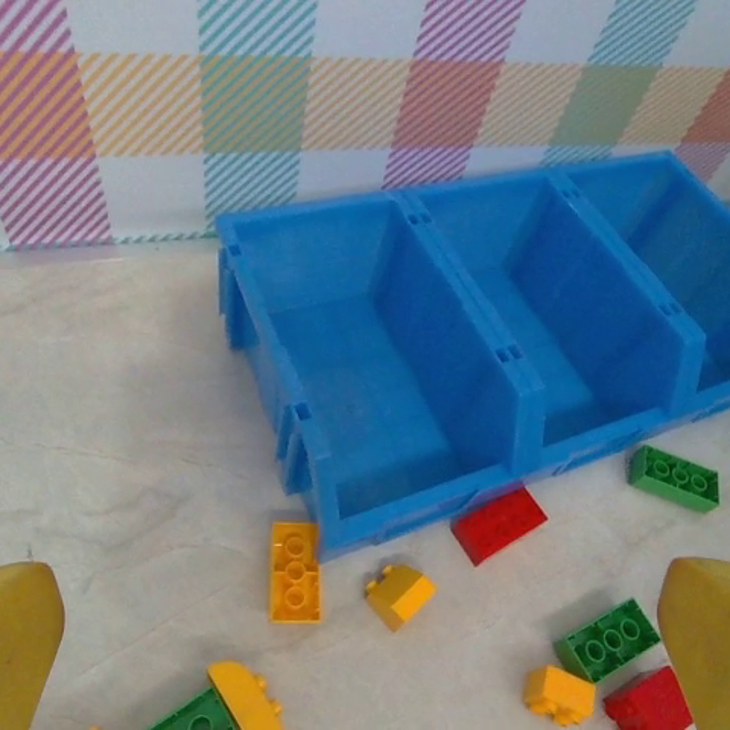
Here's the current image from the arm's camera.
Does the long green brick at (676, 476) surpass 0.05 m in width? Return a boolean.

False

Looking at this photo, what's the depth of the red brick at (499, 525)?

0.43 m

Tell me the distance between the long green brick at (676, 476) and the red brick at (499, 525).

0.17 m

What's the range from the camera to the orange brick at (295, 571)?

0.39 m

